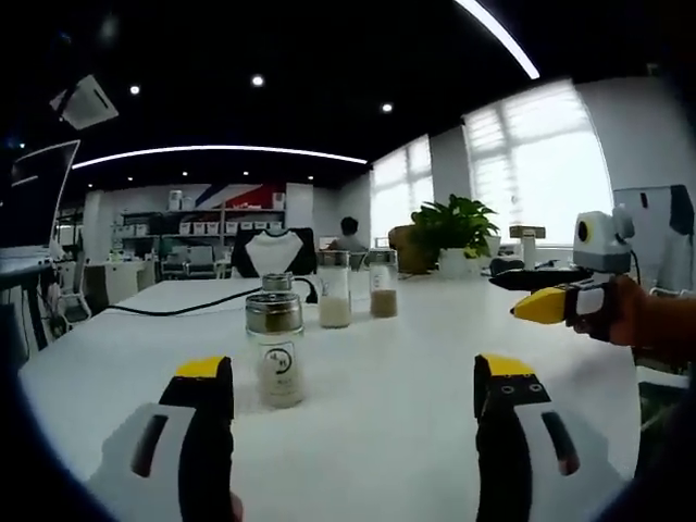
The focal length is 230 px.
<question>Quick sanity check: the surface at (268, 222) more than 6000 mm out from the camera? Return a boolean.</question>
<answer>False</answer>
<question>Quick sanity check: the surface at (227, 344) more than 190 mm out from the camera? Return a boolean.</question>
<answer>True</answer>
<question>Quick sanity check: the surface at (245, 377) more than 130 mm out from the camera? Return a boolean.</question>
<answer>True</answer>
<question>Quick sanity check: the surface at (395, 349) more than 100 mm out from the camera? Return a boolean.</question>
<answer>True</answer>
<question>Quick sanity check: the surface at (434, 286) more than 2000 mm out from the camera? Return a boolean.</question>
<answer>False</answer>
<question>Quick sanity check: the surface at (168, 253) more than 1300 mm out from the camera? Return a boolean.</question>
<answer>True</answer>
